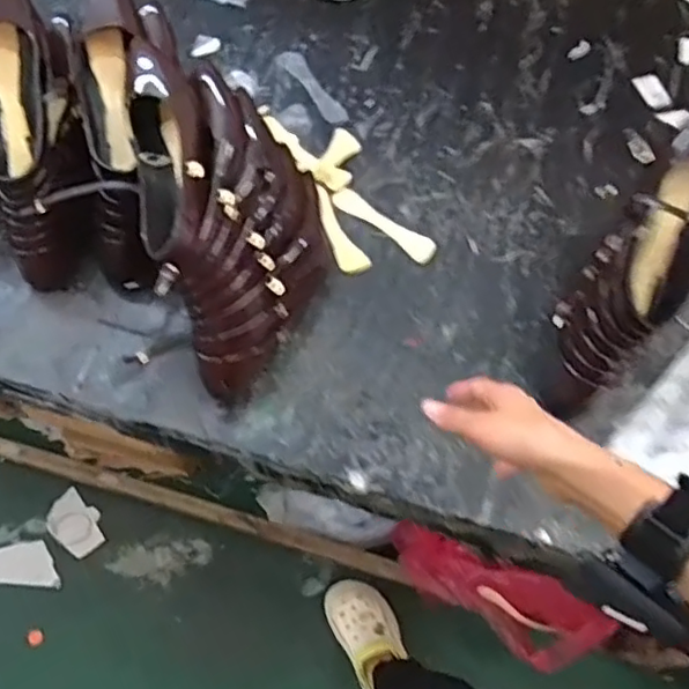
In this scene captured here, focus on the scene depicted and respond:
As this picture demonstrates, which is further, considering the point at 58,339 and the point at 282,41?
the point at 282,41

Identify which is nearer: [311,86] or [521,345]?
[521,345]

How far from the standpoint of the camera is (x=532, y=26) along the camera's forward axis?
1049mm

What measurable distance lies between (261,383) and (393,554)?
62.0 centimetres

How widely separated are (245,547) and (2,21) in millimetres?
1012

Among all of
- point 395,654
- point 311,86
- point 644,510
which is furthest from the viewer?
point 395,654

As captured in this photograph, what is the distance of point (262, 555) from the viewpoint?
137.1 centimetres

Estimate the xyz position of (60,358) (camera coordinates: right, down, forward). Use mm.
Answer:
(-331, 17, 773)

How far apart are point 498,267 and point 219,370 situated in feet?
1.187

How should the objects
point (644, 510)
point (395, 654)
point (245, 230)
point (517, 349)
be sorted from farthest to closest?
point (395, 654)
point (517, 349)
point (245, 230)
point (644, 510)

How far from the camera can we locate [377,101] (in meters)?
0.972

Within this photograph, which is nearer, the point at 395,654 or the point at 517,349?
the point at 517,349

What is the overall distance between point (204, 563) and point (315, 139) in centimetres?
86.3

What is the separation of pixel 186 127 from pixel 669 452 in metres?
0.599

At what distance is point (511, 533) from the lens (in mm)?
725

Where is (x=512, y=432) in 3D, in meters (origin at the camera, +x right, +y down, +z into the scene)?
(0.114, 0.062, 0.498)

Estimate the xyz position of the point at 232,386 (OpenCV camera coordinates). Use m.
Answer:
(-0.127, 0.047, 0.759)

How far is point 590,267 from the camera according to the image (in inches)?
30.08

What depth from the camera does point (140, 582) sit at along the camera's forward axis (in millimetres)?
1330

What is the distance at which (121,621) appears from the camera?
1.307 metres

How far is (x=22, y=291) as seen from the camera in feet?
2.653

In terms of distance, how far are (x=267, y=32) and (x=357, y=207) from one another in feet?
1.103

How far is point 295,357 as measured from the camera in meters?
0.794
